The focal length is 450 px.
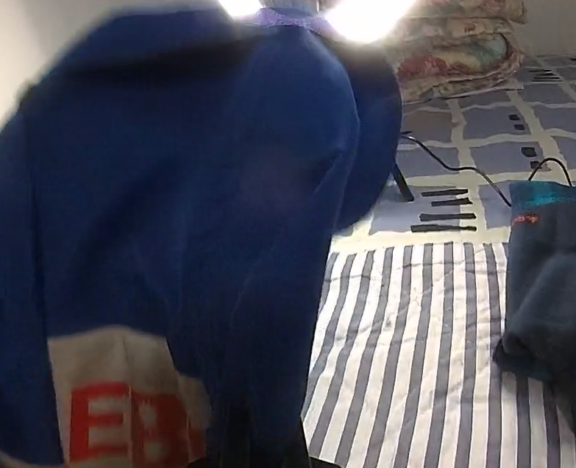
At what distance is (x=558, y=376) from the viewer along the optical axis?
10.87 inches

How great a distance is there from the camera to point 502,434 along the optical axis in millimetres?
270

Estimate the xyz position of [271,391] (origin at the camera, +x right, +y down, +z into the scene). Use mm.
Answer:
(-4, 37, 103)

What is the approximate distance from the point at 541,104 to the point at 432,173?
15.25 inches

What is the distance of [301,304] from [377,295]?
34.7 centimetres

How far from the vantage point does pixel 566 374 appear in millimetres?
267

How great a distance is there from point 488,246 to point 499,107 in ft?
1.71

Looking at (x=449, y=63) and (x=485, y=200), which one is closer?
(x=485, y=200)

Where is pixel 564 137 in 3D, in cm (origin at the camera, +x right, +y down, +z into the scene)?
(47.4, -18.0, 66.4)

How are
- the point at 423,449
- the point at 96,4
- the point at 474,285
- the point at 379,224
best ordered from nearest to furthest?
the point at 423,449 < the point at 474,285 < the point at 379,224 < the point at 96,4

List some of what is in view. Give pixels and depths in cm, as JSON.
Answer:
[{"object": "bed", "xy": [471, 455], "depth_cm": 26.5}]

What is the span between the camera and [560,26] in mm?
1159

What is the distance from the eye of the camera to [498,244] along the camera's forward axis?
0.45 m

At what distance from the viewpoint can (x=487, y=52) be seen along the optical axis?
882mm

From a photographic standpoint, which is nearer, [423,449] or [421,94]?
[423,449]

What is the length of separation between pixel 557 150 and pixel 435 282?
399 millimetres

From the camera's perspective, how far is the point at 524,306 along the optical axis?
0.29m

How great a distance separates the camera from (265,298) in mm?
105
